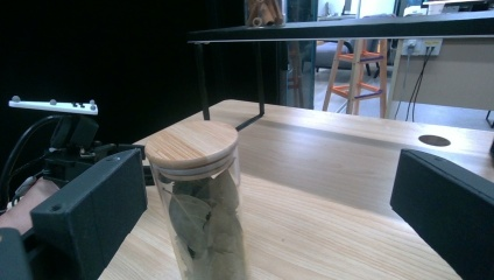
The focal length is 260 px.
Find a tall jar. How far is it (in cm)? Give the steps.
Position in the image: (273, 16)
Edges: (246, 13), (286, 13)
Apparent span = 286 - 246 = 40 px
Real span ≈ 6.0 cm
Depth = focal length * real span / apparent span = 260 * 6.0 / 40 = 39.0 cm
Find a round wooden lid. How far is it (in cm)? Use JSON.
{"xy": [203, 148], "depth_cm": 14.9}
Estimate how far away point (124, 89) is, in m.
1.197
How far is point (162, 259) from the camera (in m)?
0.269
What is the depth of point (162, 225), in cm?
31.4
